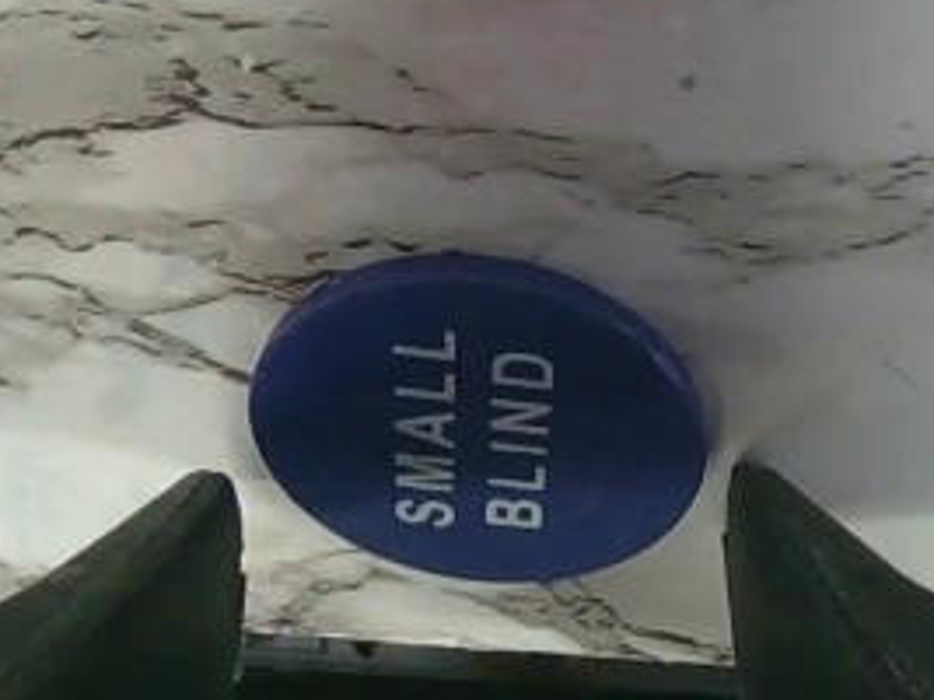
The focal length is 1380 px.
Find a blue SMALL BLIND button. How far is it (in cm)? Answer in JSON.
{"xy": [477, 418], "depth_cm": 14.0}
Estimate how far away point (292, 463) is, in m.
0.149
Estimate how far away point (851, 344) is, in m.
0.133
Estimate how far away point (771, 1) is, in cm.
10.8
